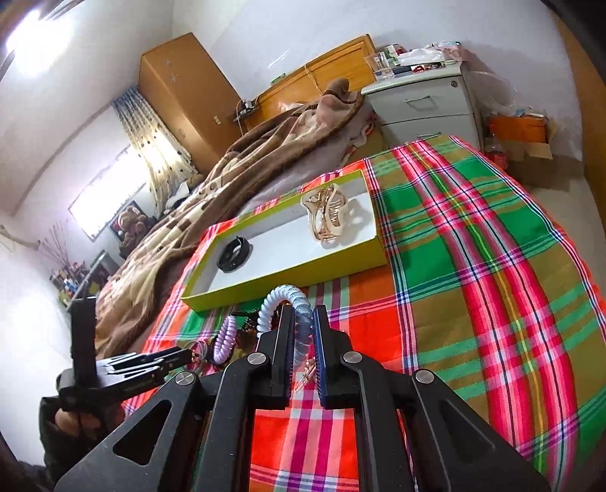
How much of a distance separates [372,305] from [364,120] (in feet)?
2.923

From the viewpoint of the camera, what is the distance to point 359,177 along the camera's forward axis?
298mm

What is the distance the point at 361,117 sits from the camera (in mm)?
784

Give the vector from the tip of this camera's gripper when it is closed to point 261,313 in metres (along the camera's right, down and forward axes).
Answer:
(-0.027, 0.002, 0.016)

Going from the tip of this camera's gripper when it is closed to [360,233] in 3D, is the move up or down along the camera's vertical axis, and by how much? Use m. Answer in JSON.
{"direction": "up", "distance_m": 0.059}

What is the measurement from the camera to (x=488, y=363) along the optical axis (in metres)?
0.098

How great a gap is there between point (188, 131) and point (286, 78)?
3.708 feet

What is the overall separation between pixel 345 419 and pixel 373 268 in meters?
0.133

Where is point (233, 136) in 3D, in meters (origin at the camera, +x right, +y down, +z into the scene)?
(-0.630, -1.081, 1.890)

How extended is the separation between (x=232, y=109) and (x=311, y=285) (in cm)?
221.1

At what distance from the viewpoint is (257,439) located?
0.446 ft

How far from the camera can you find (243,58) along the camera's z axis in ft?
4.706

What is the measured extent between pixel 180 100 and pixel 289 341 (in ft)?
7.442

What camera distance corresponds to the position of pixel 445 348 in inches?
4.88

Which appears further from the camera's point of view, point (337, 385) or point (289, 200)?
point (289, 200)

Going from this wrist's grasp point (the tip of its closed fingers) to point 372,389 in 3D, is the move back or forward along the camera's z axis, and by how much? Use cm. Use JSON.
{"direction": "back", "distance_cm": 6.9}

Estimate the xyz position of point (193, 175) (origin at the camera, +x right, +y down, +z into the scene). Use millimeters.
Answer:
(-1257, -923, 2405)

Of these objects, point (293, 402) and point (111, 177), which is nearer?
point (293, 402)

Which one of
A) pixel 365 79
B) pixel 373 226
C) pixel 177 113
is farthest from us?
pixel 177 113

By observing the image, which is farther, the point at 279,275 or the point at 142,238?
the point at 142,238

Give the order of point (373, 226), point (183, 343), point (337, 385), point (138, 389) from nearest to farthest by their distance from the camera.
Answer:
point (337, 385)
point (138, 389)
point (373, 226)
point (183, 343)

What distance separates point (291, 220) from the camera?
0.357 m

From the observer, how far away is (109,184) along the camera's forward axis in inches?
73.49

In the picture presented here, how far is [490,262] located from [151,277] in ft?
2.966

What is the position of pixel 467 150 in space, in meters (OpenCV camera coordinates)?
(0.237, -0.148, 0.246)

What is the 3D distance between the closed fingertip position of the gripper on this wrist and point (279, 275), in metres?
0.102

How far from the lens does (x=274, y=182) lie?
65.2cm
